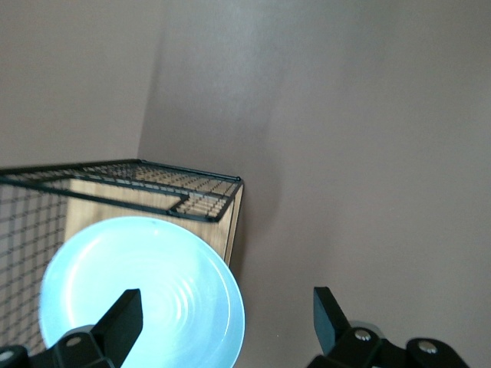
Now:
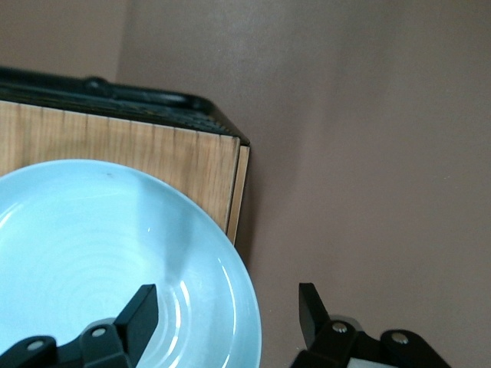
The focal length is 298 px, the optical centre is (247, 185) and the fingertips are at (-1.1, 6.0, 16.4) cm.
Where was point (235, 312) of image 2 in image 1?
[229, 307]
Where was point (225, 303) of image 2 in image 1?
[223, 302]
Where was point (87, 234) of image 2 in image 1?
[140, 260]
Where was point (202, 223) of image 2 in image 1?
[210, 256]
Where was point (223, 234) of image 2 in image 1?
[222, 261]
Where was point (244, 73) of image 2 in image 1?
[239, 128]
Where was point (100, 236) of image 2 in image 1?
[147, 261]
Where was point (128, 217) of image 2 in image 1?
[163, 248]
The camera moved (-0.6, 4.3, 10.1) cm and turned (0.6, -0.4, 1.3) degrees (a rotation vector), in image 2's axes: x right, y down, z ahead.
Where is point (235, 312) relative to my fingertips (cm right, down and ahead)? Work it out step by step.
Match in image 1: (229, 307)
Lens distortion: small
Without the rotation = (229, 307) rotated by (-0.6, 0.4, -1.3) degrees = (234, 311)
Parallax in x = 234 - 235 = -1 px, too small to triangulate
Estimated depth ≈ 16.7 cm
Right of the camera = (x - centre x) * depth / focal length = (235 - 247) * 16.7 / 298 = -0.7 cm
Down from the camera = (y - centre y) * depth / focal length = (312 - 185) * 16.7 / 298 = 7.1 cm
Offset = (right, down, depth) - fingertips = (-0.7, 7.1, 16.7) - (-1.1, 6.0, 16.4) = (0.4, 1.1, 0.3) cm
If I closed now, would that point be between the fingertips? maybe
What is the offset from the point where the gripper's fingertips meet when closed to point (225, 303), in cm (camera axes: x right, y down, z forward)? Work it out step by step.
Match in image 1: (223, 302)
Lens distortion: small
Without the rotation = (223, 302) rotated by (-0.6, 0.4, -1.3) degrees = (228, 306)
Parallax in x = 228 - 225 = 3 px, too small to triangulate
Estimated depth ≈ 16.6 cm
Right of the camera = (x - centre x) * depth / focal length = (225 - 247) * 16.6 / 298 = -1.2 cm
Down from the camera = (y - centre y) * depth / focal length = (303 - 185) * 16.6 / 298 = 6.6 cm
Offset = (right, down, depth) - fingertips = (-1.2, 6.6, 16.6) - (-1.1, 6.0, 16.4) = (-0.1, 0.6, 0.2) cm
If I closed now, would that point be between the fingertips? yes
